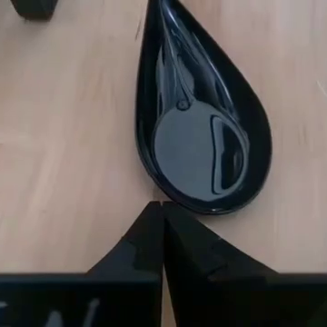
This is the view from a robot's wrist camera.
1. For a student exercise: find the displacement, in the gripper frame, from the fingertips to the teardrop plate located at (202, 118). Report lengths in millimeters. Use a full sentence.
Seen from the gripper's frame, the fingertips reach the teardrop plate located at (202, 118) by moving 15 millimetres to the right, 34 millimetres up and 17 millimetres forward.
